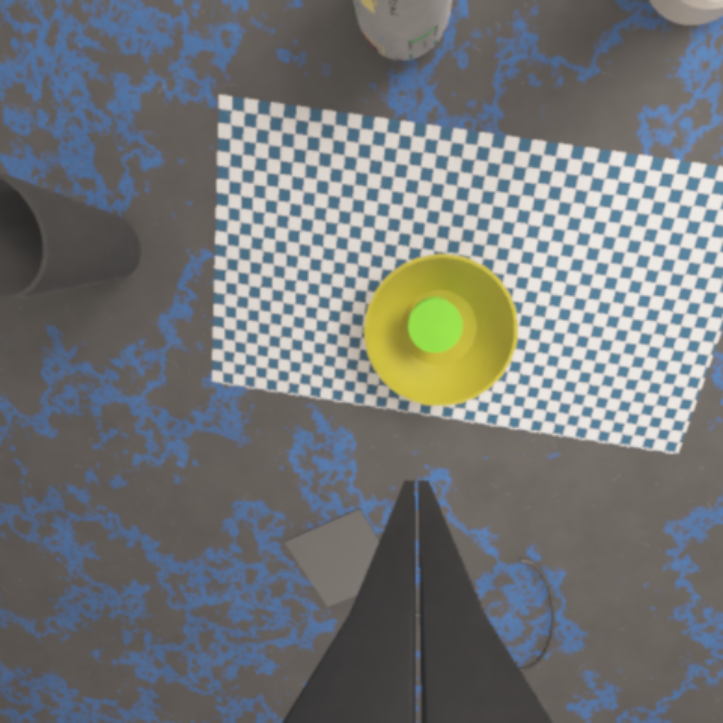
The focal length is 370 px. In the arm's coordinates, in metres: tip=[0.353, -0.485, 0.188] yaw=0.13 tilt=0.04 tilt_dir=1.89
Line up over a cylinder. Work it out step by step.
Cylinder: at (434, 324)
Spot straight below the gripper: (417, 352)
Gap right in the picture ≈ 0.014 m
Gap up in the picture ≈ 0.031 m
Picture right, in the arm's axes = (cos(yaw), sin(yaw)) = (cos(0.13), sin(0.13)) = (0.992, 0.130)
Picture up, in the arm's axes = (-sin(yaw), cos(yaw)) = (-0.130, 0.992)
Move = gap right × picture right + gap up × picture up = 0.014 × (0.992, 0.130) + 0.031 × (-0.130, 0.992) = (0.010, 0.033) m
New position = tip + move = (0.353, -0.485) + (0.010, 0.033) = (0.363, -0.452) m
Distance to move = √(0.010² + 0.033²) = 0.034 m
Already lined up (within 0.02 m)? 0.034 ≥ 0.02, so no
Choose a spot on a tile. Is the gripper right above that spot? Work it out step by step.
Tile: at (336, 555)
Spot straight below the gripper: (417, 352)
Gap right in the picture ≈ -0.091 m
Gap up in the picture ≈ -0.230 m
Picture right, in the arm's axes = (cos(yaw), sin(yaw)) = (cos(0.13), sin(0.13)) = (0.992, 0.130)
Picture up, in the arm's axes = (-sin(yaw), cos(yaw)) = (-0.130, 0.992)
Move = gap right × picture right + gap up × picture up = -0.091 × (0.992, 0.130) + (-0.230) × (-0.130, 0.992) = (-0.060, -0.240) m
New position = tip + move = (0.353, -0.485) + (-0.060, -0.240) = (0.293, -0.725) m
Distance to move = √((-0.060)² + (-0.240)²) = 0.247 m
Lined up (within 0.02 m)? 0.247 ≥ 0.02, so no
